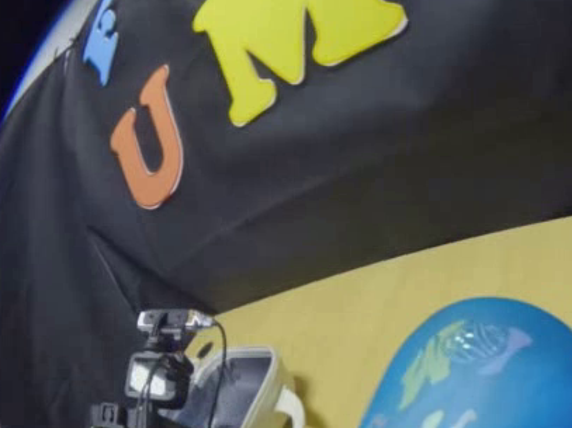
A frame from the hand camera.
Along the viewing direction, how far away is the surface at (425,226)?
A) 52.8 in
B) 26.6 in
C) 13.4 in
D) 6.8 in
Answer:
B
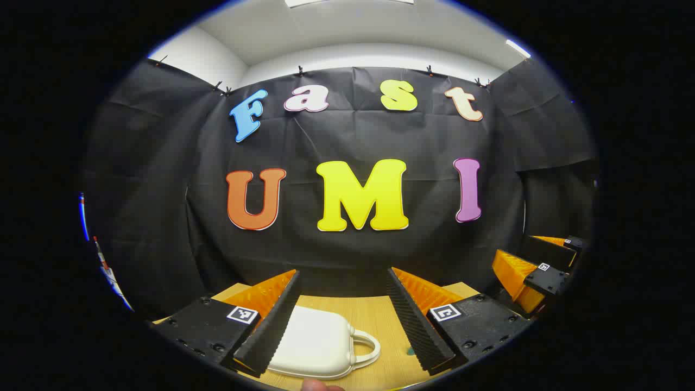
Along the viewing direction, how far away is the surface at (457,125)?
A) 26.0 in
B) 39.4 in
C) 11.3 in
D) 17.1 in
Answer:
A
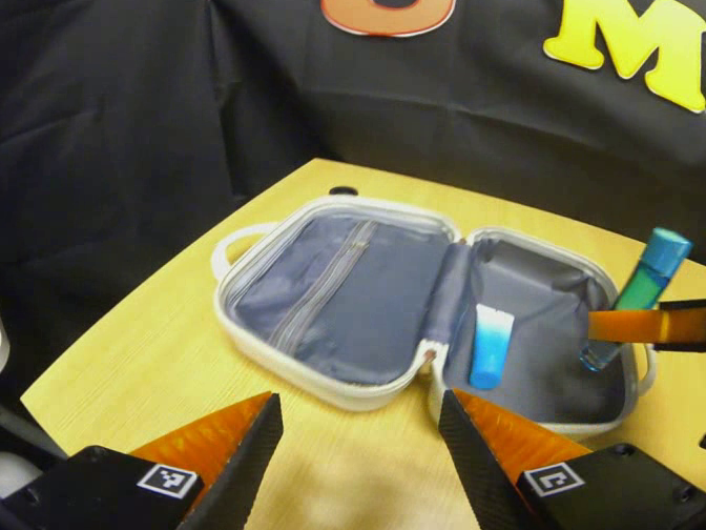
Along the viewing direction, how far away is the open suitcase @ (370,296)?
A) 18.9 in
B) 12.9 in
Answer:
B
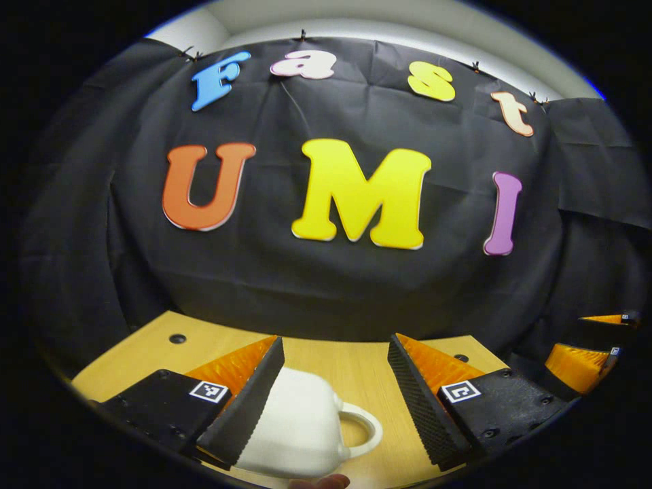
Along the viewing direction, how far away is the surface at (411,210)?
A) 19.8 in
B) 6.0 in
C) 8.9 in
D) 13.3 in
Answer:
A
